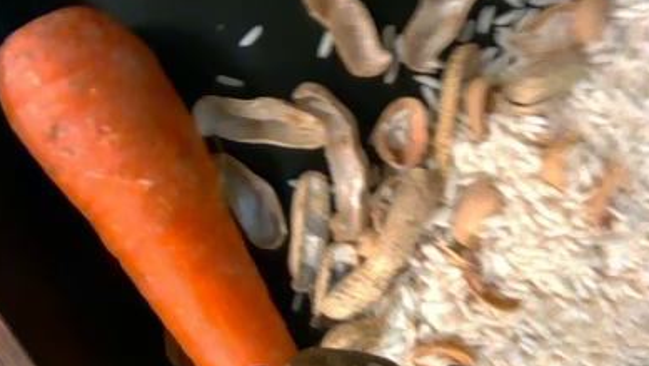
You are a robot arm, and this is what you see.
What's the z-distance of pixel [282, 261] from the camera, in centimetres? 14.4 centimetres
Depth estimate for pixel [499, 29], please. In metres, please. 0.130 metres
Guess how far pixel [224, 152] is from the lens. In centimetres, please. 14.0 centimetres
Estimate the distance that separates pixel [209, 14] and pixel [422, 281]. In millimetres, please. 84 millimetres
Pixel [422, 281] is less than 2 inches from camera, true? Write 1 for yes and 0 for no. 0
